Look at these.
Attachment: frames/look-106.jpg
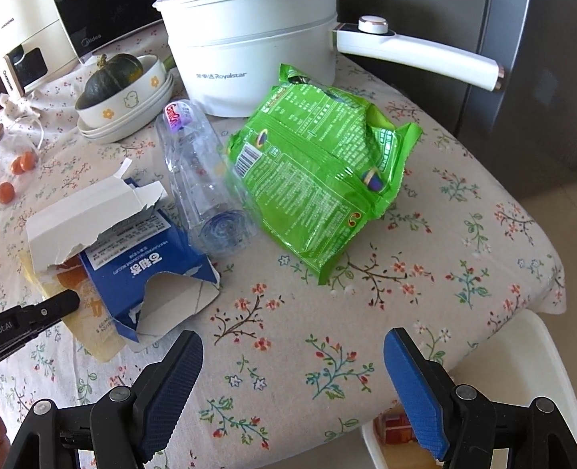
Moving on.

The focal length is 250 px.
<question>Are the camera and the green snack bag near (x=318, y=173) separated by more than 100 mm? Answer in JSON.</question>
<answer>{"answer": true}</answer>
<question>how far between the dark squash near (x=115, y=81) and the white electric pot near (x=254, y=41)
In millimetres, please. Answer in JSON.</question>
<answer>{"answer_mm": 215}</answer>
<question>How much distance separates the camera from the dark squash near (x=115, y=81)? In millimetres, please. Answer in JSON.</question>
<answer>{"answer_mm": 306}</answer>
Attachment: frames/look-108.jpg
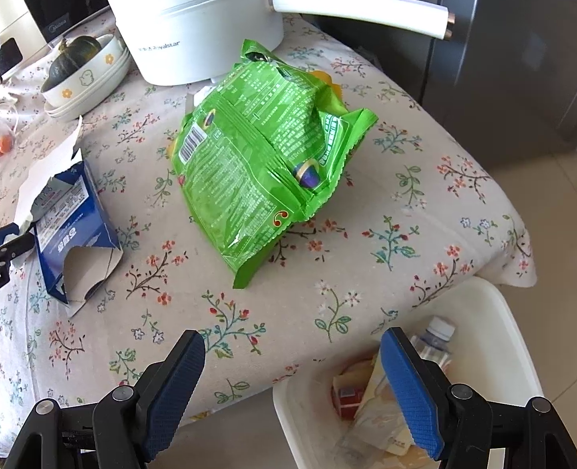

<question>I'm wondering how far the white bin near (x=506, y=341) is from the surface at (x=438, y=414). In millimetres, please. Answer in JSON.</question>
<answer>{"answer_mm": 211}</answer>
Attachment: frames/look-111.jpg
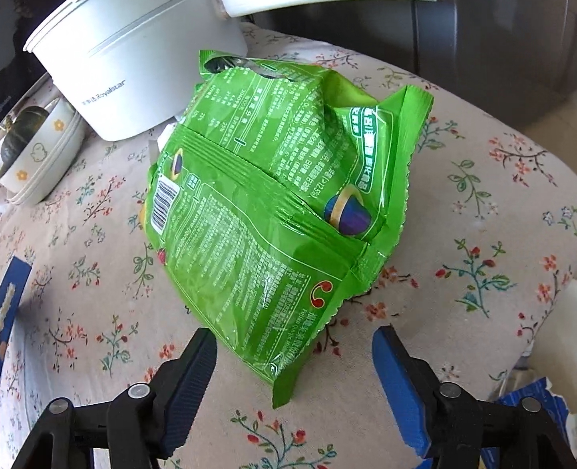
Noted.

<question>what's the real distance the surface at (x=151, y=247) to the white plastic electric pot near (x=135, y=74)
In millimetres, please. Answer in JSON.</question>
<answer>{"answer_mm": 156}</answer>
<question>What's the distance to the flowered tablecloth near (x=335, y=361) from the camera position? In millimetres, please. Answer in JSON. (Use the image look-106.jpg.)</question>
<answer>{"answer_mm": 176}</answer>
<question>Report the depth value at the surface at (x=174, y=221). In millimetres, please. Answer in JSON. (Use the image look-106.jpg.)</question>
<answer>{"answer_mm": 246}</answer>
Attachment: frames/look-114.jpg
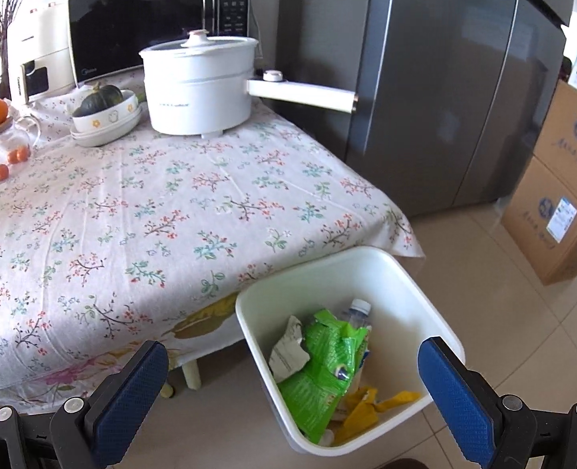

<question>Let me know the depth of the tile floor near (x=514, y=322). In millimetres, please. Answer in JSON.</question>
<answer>{"answer_mm": 564}</answer>
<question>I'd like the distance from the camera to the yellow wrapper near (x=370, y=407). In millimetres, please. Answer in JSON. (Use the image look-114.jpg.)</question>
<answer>{"answer_mm": 321}</answer>
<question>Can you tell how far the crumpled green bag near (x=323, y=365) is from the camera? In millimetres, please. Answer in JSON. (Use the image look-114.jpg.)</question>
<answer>{"answer_mm": 295}</answer>
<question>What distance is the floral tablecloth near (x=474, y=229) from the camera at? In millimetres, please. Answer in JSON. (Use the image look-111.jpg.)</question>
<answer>{"answer_mm": 127}</answer>
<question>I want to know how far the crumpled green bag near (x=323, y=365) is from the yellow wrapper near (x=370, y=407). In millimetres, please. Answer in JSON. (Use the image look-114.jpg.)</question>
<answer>{"answer_mm": 112}</answer>
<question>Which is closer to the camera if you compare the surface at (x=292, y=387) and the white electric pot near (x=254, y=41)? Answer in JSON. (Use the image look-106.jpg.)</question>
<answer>{"answer": "surface at (x=292, y=387)"}</answer>
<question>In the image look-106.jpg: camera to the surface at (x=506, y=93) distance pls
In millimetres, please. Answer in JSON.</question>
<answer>{"answer_mm": 281}</answer>
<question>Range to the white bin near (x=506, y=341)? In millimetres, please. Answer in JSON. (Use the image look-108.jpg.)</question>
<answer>{"answer_mm": 192}</answer>
